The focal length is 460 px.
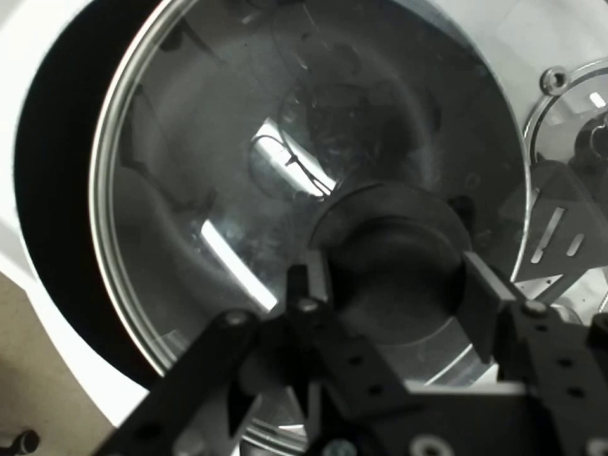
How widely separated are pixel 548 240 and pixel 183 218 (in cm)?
20.7

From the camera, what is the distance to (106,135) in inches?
7.79

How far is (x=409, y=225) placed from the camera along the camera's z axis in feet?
0.503

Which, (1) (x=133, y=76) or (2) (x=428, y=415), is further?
(1) (x=133, y=76)

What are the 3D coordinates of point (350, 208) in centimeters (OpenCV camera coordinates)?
(1.6, -0.7, 16.2)

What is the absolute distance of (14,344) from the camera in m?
1.444

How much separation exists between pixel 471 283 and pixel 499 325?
0.071 ft

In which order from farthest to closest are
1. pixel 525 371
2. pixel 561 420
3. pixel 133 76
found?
1. pixel 133 76
2. pixel 525 371
3. pixel 561 420

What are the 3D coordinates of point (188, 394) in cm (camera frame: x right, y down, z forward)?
(-2.3, 3.3, 9.2)

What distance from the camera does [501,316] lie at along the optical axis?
130mm

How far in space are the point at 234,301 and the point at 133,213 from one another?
6.2 centimetres

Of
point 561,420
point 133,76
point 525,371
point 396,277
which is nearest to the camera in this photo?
point 561,420

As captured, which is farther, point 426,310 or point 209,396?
point 426,310

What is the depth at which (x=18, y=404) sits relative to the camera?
5.025ft

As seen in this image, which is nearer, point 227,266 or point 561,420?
point 561,420

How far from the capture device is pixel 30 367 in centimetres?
147.6

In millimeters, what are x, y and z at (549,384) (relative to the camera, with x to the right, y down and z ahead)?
(48, 31, 91)

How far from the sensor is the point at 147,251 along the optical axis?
0.711 feet

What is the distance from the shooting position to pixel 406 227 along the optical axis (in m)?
0.153

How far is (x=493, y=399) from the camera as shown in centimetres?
9.6

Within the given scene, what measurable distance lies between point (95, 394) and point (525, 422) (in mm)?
401

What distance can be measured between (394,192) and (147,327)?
0.438 ft

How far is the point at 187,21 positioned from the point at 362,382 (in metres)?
0.158
